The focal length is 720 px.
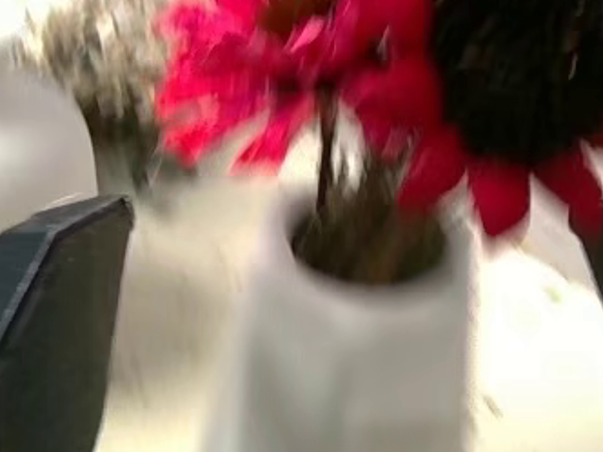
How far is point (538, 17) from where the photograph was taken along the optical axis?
3.01 inches

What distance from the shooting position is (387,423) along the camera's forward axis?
0.122m

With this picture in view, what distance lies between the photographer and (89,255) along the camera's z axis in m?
0.086

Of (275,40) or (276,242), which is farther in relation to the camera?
(276,242)

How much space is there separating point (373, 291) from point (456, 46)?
0.053 m

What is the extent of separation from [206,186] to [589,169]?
29.9 cm

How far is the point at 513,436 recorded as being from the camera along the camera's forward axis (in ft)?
0.874

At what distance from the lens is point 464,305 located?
0.123 m

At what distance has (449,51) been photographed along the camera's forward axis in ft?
0.255

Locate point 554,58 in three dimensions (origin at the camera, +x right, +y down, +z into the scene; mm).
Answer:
(28, -18, 77)

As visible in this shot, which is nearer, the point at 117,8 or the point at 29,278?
the point at 29,278

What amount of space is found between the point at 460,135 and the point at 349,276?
5.0 centimetres

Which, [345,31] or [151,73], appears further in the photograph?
[151,73]

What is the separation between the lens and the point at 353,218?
0.120 metres

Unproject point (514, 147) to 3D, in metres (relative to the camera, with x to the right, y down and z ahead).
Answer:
(0.024, -0.009, 0.079)

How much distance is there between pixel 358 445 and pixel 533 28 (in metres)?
0.076

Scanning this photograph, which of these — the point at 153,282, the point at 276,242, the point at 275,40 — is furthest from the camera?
the point at 153,282

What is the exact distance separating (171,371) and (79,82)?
0.144 m

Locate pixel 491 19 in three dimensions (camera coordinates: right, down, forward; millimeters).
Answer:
(21, -23, 76)

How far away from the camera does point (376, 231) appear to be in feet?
0.390

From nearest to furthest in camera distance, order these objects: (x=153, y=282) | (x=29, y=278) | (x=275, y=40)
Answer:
(x=29, y=278) → (x=275, y=40) → (x=153, y=282)

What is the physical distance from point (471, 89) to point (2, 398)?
55 millimetres

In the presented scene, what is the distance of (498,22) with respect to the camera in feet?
0.250
